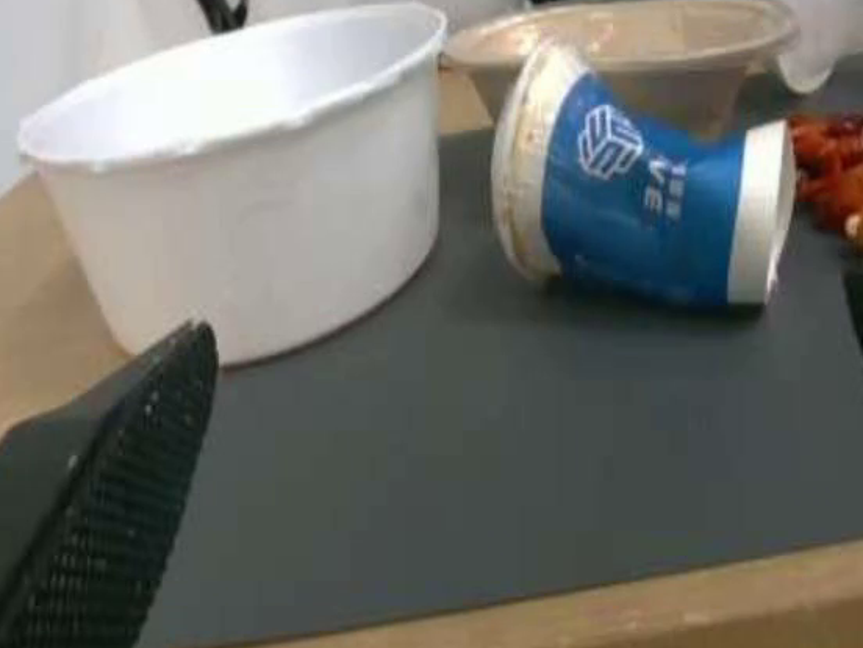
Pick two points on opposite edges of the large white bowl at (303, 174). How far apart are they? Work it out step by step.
Real span ~ 18.0 cm
Edges: (76, 250), (436, 130)
Apparent span = sqrt((436 - 76)**2 + (250 - 130)**2) = 379 px
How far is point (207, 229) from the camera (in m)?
0.334
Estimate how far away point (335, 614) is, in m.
0.243
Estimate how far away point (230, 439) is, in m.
0.328
